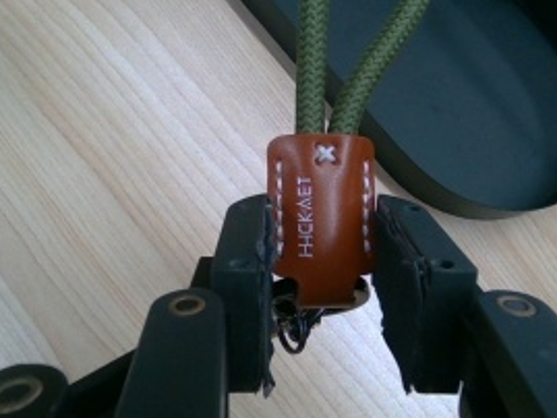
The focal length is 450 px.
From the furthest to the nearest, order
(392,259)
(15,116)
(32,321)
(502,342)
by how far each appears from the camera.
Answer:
(15,116)
(32,321)
(392,259)
(502,342)

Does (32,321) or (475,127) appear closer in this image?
(32,321)

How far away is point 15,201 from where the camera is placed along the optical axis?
0.760 ft

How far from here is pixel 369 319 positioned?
239 mm

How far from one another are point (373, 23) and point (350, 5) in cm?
1.9

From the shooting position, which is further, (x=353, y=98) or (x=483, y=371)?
(x=353, y=98)

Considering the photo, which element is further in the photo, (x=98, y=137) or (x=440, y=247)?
(x=98, y=137)

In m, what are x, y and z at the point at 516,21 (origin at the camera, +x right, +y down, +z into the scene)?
(0.155, -0.122, 0.289)

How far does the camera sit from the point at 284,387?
227 mm

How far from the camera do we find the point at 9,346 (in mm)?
217

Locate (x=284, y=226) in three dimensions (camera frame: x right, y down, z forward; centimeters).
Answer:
(0.1, 0.4, 9.7)

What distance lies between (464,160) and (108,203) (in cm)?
20.2

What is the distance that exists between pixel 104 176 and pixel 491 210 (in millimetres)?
205

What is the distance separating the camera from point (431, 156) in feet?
0.857

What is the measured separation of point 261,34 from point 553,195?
19.9cm

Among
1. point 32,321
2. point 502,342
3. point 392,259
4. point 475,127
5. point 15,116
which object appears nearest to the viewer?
point 502,342

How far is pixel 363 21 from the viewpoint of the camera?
27.7 centimetres

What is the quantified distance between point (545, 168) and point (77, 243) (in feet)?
0.885

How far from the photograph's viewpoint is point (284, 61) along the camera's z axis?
0.873 feet

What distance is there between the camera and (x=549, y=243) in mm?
261

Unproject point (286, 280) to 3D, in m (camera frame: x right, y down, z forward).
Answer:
(0.002, 0.016, 0.098)

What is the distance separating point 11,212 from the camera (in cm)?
23.0

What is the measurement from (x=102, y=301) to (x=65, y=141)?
0.087m
